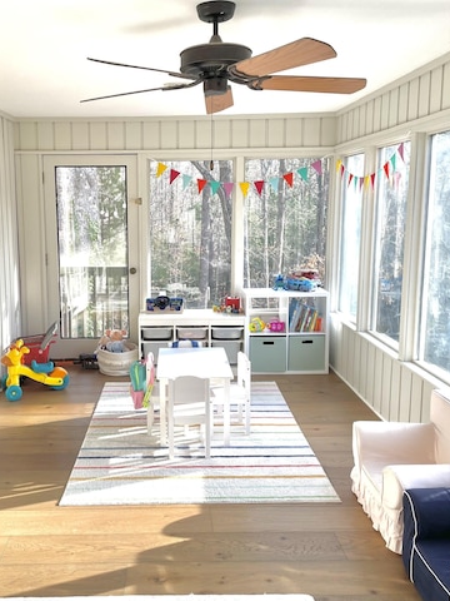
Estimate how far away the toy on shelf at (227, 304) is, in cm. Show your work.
Endpoints: (212, 307), (242, 308)
Physical span ≈ 30.2 cm
Span in pixels = √((242 - 212)² + (308 - 307)²) = 30 px
Focal length ≈ 580 px
Distance = focal length · physical span / span in pixels = 580 · 30.2 / 30 = 583.9 cm
